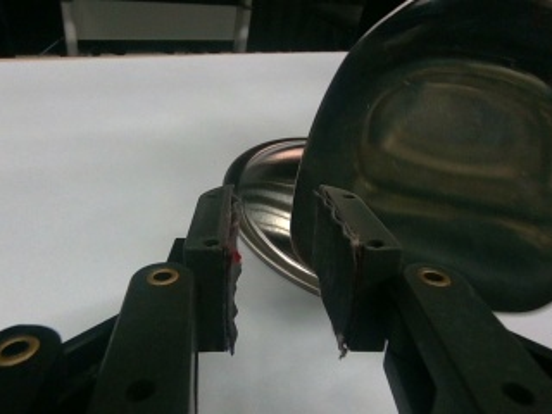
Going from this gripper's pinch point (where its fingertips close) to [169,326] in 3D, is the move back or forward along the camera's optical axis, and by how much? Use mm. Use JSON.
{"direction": "back", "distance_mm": 50}

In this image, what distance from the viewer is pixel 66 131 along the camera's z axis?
226mm

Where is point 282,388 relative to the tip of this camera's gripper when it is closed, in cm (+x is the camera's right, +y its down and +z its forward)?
(0.7, 6.9, 2.4)

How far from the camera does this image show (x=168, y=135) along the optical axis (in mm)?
247

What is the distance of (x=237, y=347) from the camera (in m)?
0.140

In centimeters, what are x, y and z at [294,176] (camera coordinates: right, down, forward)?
(1.0, -1.8, 22.4)

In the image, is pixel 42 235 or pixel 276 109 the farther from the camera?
pixel 276 109

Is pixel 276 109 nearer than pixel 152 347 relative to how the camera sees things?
No

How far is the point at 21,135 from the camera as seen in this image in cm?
21.4

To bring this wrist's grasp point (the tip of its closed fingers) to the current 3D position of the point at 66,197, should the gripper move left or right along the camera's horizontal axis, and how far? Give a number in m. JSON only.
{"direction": "left", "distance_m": 0.101}

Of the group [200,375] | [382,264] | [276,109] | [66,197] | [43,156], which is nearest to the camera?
[382,264]

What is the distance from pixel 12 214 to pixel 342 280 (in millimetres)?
160

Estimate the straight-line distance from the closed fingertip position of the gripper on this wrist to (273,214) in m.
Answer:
0.090

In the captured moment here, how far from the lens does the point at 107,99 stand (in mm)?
270

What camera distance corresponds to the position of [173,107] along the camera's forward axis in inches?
11.05

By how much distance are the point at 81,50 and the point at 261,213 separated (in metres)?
1.582

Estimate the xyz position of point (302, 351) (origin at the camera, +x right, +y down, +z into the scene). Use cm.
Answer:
(1.0, 5.6, 14.5)

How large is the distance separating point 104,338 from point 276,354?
8.9 cm

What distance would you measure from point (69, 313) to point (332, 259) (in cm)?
10.4

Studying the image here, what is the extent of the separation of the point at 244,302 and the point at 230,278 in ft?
0.269

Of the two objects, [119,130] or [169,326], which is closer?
[169,326]

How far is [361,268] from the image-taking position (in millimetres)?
78

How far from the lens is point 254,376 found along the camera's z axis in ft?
0.436

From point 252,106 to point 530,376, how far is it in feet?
0.930

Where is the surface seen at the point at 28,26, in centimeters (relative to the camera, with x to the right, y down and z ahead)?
(-112.0, -81.8, 158.9)

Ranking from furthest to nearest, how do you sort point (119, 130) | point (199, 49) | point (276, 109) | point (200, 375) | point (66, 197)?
point (199, 49) → point (276, 109) → point (119, 130) → point (66, 197) → point (200, 375)

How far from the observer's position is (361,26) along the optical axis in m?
1.578
